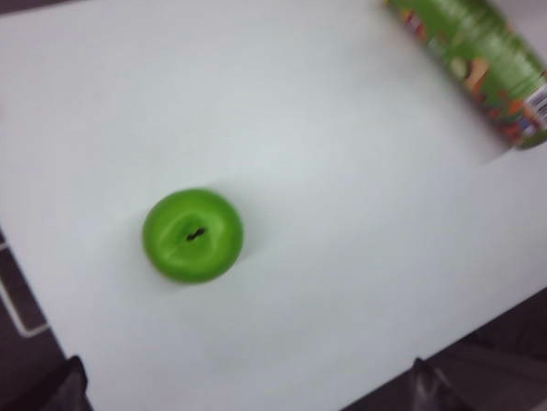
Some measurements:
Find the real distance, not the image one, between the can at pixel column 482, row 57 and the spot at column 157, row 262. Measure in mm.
337 millimetres
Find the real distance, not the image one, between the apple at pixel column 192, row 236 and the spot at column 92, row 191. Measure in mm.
117 millimetres
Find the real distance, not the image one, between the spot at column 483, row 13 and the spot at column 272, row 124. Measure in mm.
214 millimetres
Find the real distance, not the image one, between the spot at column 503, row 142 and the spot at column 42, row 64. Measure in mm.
459 millimetres
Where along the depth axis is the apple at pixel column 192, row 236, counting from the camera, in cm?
33.1 centimetres
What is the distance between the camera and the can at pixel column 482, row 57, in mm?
381 millimetres
